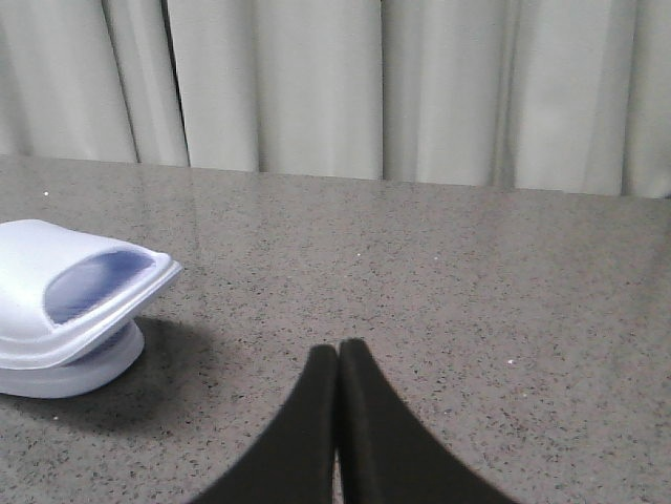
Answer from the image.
Question: What distance separates the spot at (423, 360) from the camera? Answer in centimeters. Write numbers in words.
Answer: thirty-six centimetres

Question: does the spot at (64, 135) exceed 180 centimetres in distance from the camera
Answer: no

Question: Does the spot at (100, 45) lie beyond 100 centimetres of the camera?
Answer: no

Question: Estimate the distance between the camera and the spot at (157, 348). Answer in centimeters. Write numbers in words.
Answer: thirty-seven centimetres

Question: Which is closer: the spot at (606, 419), the spot at (309, 440)?
Answer: the spot at (309, 440)

Question: Would you say the spot at (502, 461) sits under 10 centimetres away from the camera?
Answer: no

